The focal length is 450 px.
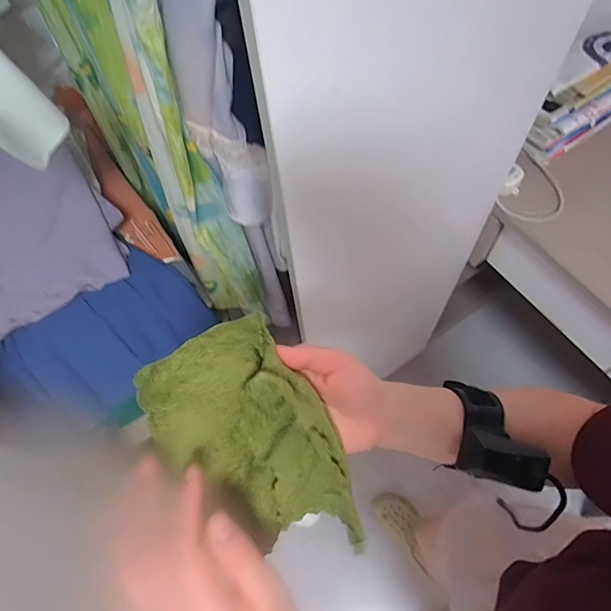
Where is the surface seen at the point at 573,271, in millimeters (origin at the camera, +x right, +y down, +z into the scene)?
(438, -56, 730)

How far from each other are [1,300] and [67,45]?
35.4cm

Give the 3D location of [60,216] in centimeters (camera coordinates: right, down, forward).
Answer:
(-32.9, -11.9, 59.9)

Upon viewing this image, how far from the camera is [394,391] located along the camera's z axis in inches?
14.01

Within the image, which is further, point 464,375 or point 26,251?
point 464,375

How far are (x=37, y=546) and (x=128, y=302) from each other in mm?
296

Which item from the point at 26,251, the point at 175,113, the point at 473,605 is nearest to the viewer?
the point at 175,113

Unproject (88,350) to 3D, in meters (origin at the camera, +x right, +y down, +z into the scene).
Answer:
(-0.288, 0.059, 0.593)

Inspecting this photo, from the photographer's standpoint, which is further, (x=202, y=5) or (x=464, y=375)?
(x=464, y=375)

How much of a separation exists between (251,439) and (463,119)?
722 millimetres

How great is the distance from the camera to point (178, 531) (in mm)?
230

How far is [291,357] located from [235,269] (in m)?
0.39

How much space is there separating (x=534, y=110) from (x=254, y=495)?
2.248ft

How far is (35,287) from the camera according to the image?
572 millimetres

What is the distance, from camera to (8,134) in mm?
389

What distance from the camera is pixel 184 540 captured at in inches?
8.98

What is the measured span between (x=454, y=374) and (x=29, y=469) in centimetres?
119.7

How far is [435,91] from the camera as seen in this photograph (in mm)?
829

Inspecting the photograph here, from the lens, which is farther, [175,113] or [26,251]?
[26,251]

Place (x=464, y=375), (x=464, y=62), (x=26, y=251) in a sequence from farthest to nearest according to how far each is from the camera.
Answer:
(x=464, y=375) → (x=464, y=62) → (x=26, y=251)

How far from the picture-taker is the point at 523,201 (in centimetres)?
83.0

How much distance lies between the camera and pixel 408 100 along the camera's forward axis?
2.901ft

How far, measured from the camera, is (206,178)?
545 mm
